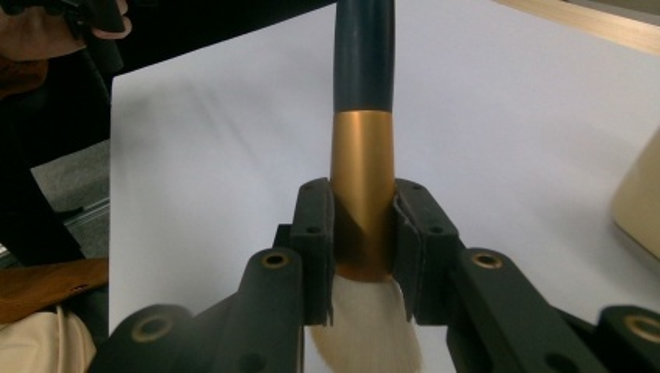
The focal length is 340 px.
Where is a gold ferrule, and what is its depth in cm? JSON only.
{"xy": [363, 185], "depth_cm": 7.9}
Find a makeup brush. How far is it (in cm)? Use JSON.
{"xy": [368, 344], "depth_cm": 7.8}
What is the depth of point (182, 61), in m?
0.480
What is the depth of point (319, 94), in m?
0.359
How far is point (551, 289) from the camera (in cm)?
18.5
